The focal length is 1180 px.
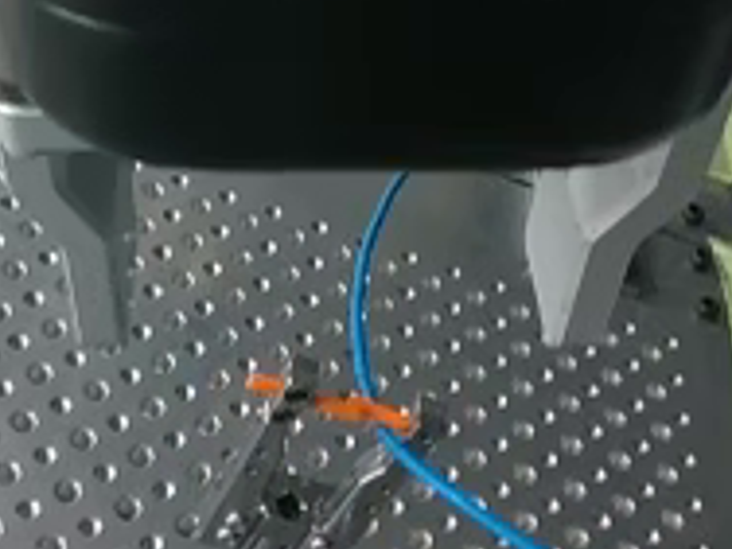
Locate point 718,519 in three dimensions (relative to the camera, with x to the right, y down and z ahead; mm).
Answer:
(132, 93, 466)

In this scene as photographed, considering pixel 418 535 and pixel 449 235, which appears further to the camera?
pixel 449 235

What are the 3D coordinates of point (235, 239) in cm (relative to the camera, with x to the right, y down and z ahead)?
(-5.1, -1.4, 46.3)

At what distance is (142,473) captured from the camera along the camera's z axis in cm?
38.2

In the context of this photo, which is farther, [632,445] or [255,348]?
[632,445]

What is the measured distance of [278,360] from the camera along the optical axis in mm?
434

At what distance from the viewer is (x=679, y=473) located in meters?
0.47

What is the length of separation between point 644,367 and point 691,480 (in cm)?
5.2

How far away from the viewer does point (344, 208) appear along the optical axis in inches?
19.62

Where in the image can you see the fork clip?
[329,414]

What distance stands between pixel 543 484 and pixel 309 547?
203 mm

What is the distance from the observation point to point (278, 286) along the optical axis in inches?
17.95

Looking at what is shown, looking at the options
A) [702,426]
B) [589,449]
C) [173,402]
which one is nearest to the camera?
[173,402]

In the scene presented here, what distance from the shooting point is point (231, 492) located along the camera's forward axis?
0.24 meters

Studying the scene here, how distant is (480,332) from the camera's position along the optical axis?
1.587ft

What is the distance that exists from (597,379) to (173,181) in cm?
18.9

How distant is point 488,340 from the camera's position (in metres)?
0.48

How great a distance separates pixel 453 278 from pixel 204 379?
0.426 ft
